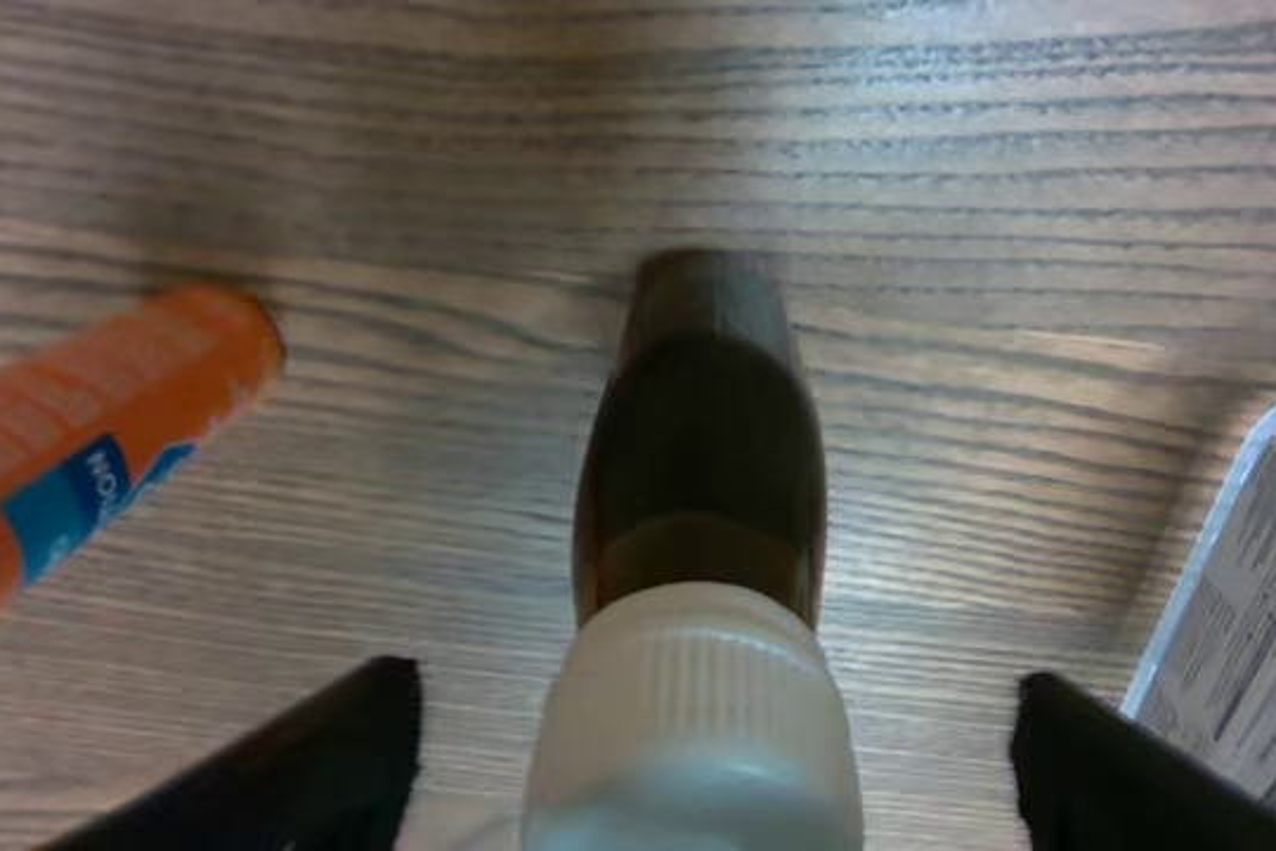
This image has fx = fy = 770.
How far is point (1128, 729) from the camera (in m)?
0.075
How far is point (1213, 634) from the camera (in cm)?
16.5
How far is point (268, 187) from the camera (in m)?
0.145
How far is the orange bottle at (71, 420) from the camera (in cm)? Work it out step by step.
Physical size ≈ 2.6 cm
Endpoints: (24, 361), (133, 498)
Size in pixels = sqrt((133 - 24)^2 + (498 - 361)^2) = 175 px
Depth = focal length * physical size / size in pixels = 770 * 2.6 / 175 = 11.4 cm
